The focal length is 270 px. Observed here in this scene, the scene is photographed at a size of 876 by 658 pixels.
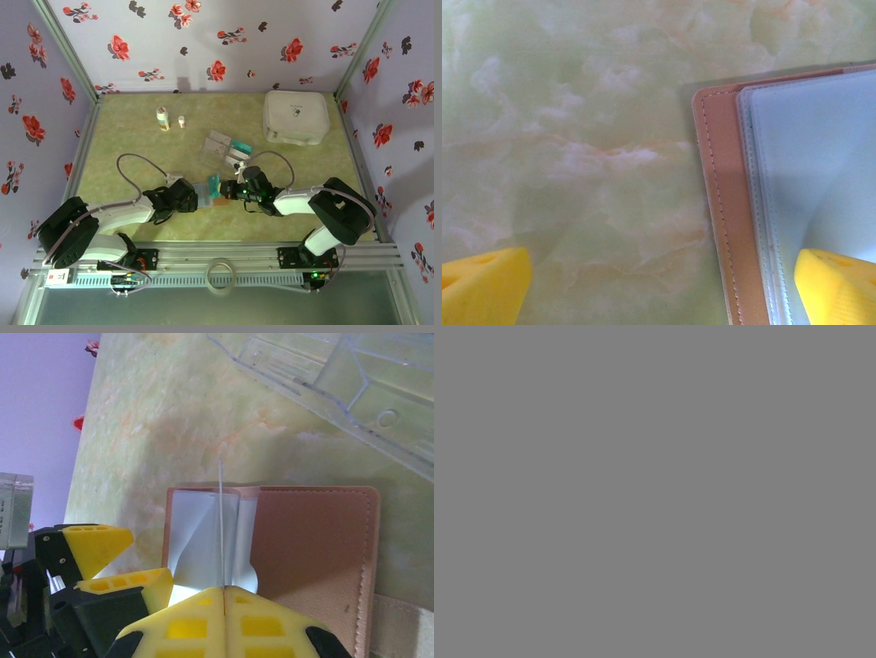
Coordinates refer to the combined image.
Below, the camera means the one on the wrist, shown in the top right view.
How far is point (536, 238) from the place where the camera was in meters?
0.097

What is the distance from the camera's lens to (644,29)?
106mm

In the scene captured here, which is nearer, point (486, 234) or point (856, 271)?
point (856, 271)

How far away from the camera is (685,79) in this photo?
0.105 meters

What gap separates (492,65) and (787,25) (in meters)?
0.119

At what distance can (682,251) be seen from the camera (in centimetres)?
10.0

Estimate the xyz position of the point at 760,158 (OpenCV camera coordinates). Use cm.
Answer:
(3.6, -0.2, 9.5)

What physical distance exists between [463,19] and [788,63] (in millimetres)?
129

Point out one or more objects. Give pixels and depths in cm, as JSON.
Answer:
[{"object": "tabletop", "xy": [578, 135], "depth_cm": 10.1}]

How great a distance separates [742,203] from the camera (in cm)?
9.8

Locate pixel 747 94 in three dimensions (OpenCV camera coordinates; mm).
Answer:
(32, -25, 97)

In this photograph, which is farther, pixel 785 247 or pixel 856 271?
pixel 785 247

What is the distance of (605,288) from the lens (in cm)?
9.7

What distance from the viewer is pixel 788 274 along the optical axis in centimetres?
9.7

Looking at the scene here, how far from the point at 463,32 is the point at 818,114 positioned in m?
0.137

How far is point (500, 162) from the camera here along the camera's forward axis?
0.324 feet

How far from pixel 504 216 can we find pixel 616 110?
0.188 feet

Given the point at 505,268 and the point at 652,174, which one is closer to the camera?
the point at 505,268
